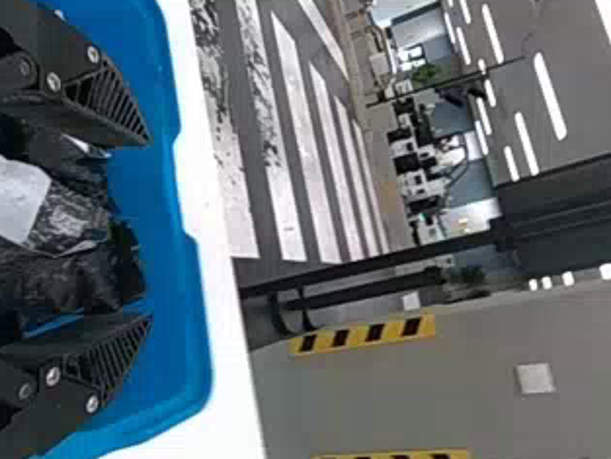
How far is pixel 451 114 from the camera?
909.0 centimetres

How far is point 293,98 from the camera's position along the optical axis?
370.4 centimetres

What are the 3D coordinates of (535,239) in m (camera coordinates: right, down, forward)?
(0.737, 0.031, 1.374)

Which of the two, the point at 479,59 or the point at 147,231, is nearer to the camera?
the point at 147,231

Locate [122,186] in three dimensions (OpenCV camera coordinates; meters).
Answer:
(-0.138, -0.032, 0.313)

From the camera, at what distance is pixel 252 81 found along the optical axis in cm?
286.4

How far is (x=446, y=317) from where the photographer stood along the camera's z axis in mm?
2119

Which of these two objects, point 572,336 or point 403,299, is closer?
point 572,336

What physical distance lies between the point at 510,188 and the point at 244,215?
1316 millimetres

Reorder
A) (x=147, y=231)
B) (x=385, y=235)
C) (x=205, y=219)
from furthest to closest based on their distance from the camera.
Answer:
(x=385, y=235) → (x=205, y=219) → (x=147, y=231)

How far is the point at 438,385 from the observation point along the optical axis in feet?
6.883

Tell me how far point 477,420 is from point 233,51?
2488 mm

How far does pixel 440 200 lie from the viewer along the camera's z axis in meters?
9.809

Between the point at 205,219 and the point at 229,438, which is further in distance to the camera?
the point at 205,219

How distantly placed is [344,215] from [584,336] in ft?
8.816

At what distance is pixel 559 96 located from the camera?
5.655m

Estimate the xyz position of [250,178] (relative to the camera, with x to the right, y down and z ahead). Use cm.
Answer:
(-32.1, -29.7, 246.9)

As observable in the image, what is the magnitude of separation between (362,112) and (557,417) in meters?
5.844

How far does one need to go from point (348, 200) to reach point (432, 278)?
101.87 inches

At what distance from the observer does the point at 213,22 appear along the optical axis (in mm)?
2498

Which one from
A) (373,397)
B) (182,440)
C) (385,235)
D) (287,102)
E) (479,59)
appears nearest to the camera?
(182,440)

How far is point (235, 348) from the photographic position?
1.491ft

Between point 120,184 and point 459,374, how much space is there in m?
2.099
